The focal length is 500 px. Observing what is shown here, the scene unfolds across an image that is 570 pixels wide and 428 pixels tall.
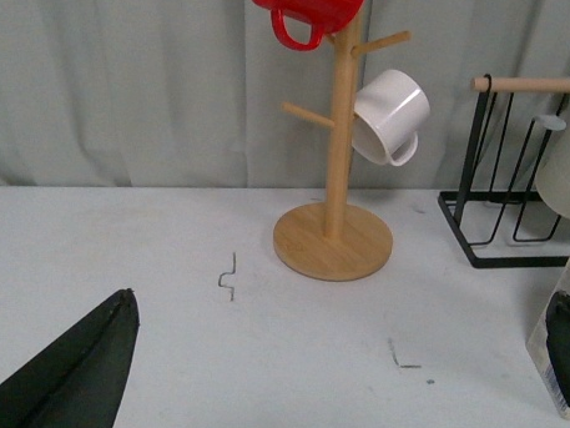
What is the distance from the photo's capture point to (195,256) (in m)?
0.527

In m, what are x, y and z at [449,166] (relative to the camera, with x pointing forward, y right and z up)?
(0.614, 0.204, 0.059)

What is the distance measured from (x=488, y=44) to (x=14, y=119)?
0.527m

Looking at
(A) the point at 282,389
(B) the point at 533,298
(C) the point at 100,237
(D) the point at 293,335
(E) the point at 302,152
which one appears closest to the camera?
(A) the point at 282,389

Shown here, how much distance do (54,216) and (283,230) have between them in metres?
0.275

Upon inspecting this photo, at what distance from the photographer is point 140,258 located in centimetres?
52.3

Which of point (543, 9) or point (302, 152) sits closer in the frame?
point (543, 9)

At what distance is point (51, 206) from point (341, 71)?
39.4cm

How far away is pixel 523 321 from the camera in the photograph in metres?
0.457

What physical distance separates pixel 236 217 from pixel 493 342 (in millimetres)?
302

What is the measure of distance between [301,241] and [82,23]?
315mm

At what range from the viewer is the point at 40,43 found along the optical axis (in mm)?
496

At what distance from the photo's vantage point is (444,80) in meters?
0.528

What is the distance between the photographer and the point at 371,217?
56.4 centimetres

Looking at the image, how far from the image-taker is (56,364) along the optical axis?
3.03 inches

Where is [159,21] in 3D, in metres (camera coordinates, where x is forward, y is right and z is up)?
(0.481, -0.124, 0.189)

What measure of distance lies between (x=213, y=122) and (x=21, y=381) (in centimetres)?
50.8

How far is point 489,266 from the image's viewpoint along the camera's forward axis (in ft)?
1.693

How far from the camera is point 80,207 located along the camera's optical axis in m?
0.602

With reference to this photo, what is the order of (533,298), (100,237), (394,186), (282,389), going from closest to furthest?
(282,389) < (533,298) < (100,237) < (394,186)

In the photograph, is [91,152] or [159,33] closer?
[159,33]

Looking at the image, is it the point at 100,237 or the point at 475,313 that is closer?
the point at 475,313

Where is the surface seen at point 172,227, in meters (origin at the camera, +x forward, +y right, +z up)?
(0.569, -0.128, -0.015)
